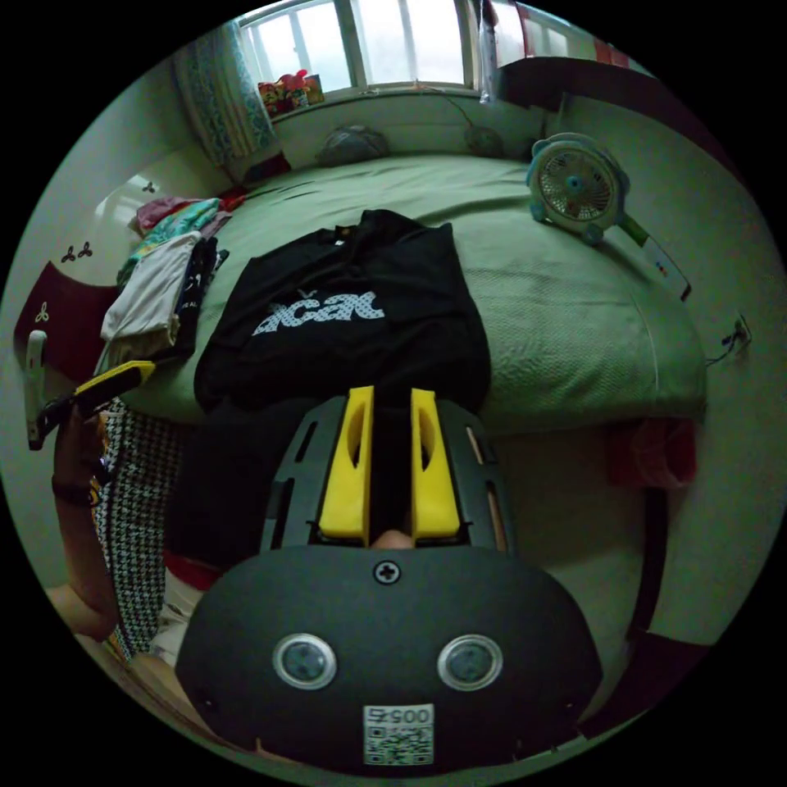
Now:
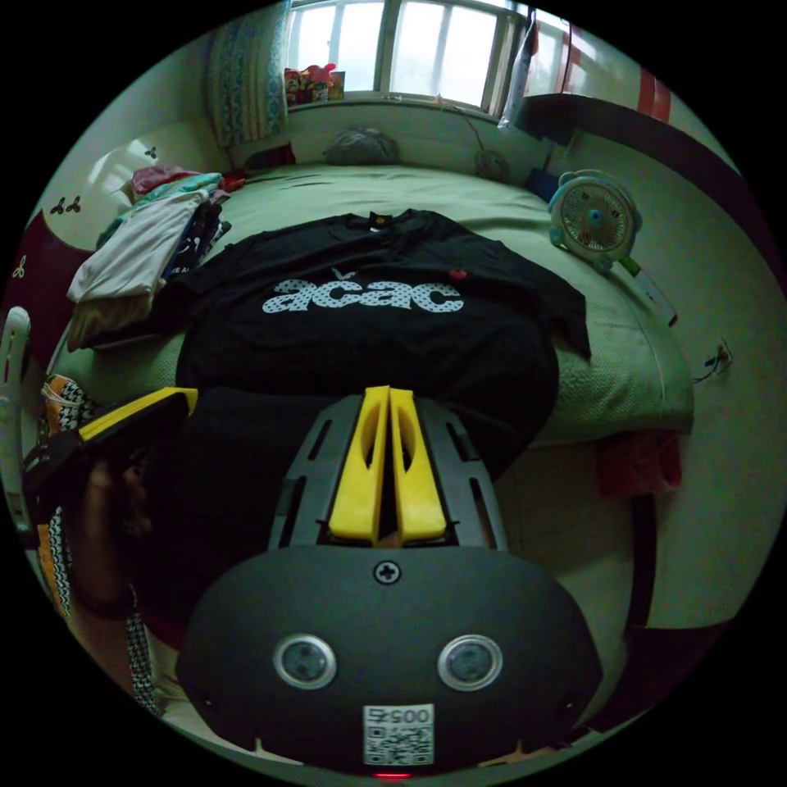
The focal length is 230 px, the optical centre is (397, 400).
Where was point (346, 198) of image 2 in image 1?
[327, 208]
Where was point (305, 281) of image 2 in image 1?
[278, 304]
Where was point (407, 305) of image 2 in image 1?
[349, 316]
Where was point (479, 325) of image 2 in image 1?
[409, 326]
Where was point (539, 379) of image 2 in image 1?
[465, 372]
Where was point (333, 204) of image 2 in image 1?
[315, 217]
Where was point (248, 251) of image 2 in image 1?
[240, 279]
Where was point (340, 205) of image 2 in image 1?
[322, 217]
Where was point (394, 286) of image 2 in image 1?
[345, 298]
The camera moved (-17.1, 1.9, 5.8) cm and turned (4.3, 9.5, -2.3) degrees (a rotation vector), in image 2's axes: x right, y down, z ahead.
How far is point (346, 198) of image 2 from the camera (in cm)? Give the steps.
Match in image 1: (327, 208)
Lens distortion: too large to triangulate
Estimated depth ≈ 59.2 cm
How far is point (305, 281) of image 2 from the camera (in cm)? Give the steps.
Match in image 1: (278, 304)
Lens distortion: too large to triangulate
Estimated depth ≈ 37.9 cm
